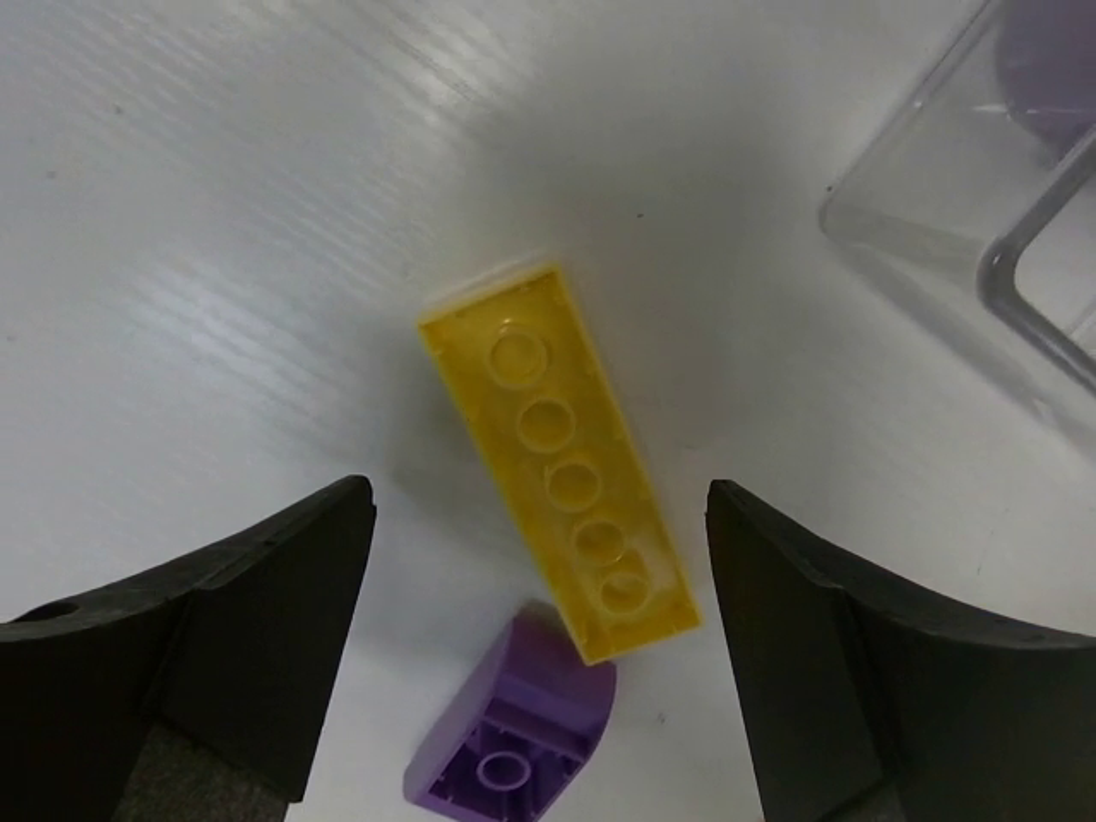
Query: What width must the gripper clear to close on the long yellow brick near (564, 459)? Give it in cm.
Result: My estimate is 3.1cm.
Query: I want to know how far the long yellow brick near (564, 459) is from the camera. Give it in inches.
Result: Its depth is about 5.8in.
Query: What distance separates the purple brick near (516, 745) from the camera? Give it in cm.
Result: I'd say 16.5cm.
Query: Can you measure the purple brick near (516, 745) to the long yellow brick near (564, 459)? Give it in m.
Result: Around 0.075m.
